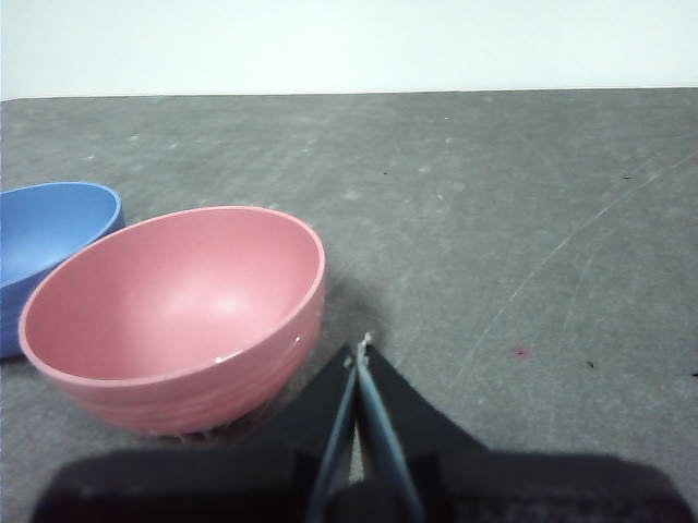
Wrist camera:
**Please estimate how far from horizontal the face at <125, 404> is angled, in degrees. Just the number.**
83

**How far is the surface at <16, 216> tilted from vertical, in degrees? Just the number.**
19

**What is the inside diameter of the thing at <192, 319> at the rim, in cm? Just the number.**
15

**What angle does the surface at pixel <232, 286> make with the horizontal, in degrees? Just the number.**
48

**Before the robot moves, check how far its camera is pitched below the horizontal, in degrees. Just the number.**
34

